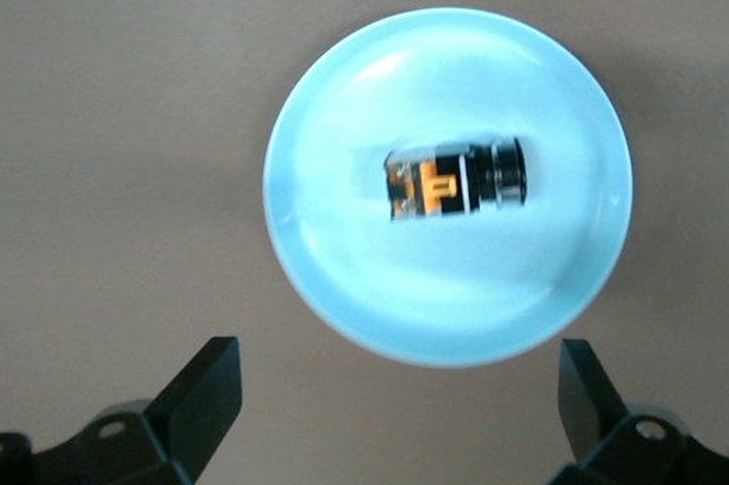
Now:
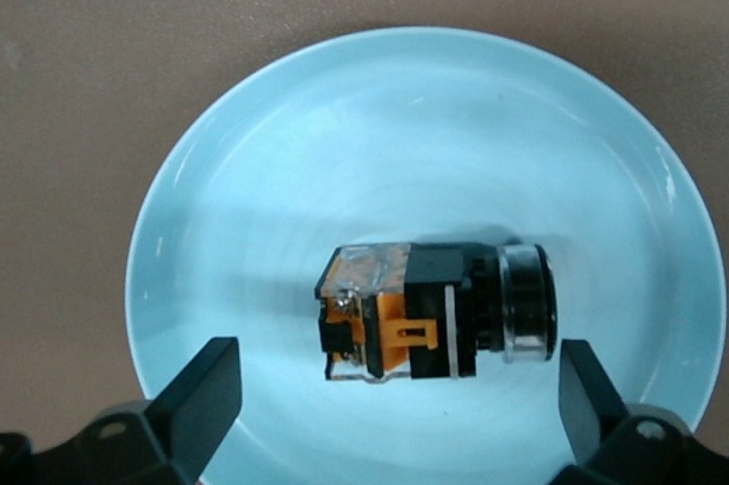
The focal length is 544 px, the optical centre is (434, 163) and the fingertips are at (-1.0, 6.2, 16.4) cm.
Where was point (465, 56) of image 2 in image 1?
[464, 26]
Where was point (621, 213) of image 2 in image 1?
[568, 121]
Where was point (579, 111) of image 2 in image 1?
[538, 57]
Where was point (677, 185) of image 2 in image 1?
[599, 102]
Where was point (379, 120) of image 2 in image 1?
[415, 68]
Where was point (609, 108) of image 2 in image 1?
[555, 54]
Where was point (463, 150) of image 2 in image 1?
[467, 84]
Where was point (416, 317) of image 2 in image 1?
[443, 175]
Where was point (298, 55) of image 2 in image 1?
[363, 30]
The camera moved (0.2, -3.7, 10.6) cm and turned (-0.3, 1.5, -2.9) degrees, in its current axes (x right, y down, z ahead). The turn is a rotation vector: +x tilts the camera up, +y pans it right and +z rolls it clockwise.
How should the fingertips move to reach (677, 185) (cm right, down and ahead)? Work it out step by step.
In image 1: (599, 102)
Lens distortion: small
With the camera's turn undone = (599, 102) rotated by (0.3, -1.5, 2.9) degrees = (587, 108)
Shift in x = 587 - 677 = -90 px
Pixels from centre = 587 - 434 = 153 px
Depth = (focal length * move right - pixels from centre * move ahead) / shift = (544 * 0.2 - 153 * 10.6) / (-90) = (108.8 - 1621.8) / (-90) = -1513 / (-90) = 16.8 cm
Right of the camera = (x - centre x) * depth / focal length = (677 - 434) * 16.8 / 544 = 7.5 cm
Down from the camera = (y - centre y) * depth / focal length = (185 - 163) * 16.8 / 544 = 0.7 cm
Offset = (right, down, depth) - fingertips = (7.5, 0.7, 16.8) - (-1.0, 6.2, 16.4) = (8.5, -5.5, 0.4) cm
Is that point where the fingertips would close? no
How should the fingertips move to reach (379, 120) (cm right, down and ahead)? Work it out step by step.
In image 1: (415, 68)
Lens distortion: small
With the camera's turn undone = (415, 68) rotated by (0.3, -1.5, 2.9) degrees = (406, 64)
Shift in y = 64 - 120 = -56 px
Pixels from centre = 64 - 163 = -99 px
Depth = (focal length * move down - pixels from centre * move ahead) / shift = (544 * (-3.7) - (-99) * 10.6) / (-56) = (-2012.8 - (-1049.4)) / (-56) = -963.4 / (-56) = 17.2 cm
Right of the camera = (x - centre x) * depth / focal length = (379 - 434) * 17.2 / 544 = -1.7 cm
Down from the camera = (y - centre y) * depth / focal length = (120 - 163) * 17.2 / 544 = -1.4 cm
Offset = (right, down, depth) - fingertips = (-1.7, -1.4, 17.2) - (-1.0, 6.2, 16.4) = (-0.7, -7.6, 0.8) cm
Is that point where the fingertips would close? no
